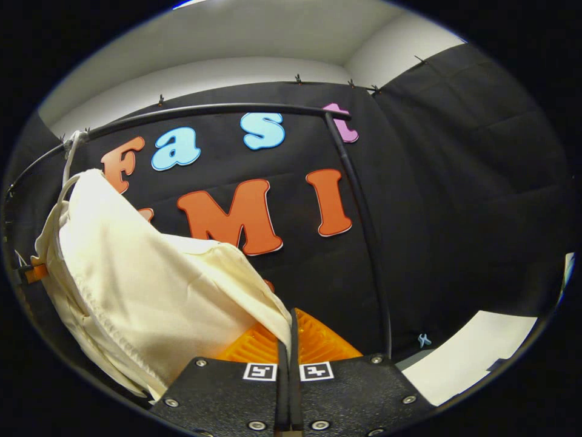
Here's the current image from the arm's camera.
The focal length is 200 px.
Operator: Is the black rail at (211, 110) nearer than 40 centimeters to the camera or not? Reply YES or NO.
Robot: YES.
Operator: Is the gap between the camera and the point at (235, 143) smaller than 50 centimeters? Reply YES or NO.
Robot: NO.
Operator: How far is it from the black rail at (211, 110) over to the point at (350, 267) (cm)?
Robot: 76.3
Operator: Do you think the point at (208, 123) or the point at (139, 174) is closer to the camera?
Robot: point at (139, 174)
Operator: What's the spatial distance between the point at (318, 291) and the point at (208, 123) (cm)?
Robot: 96.7
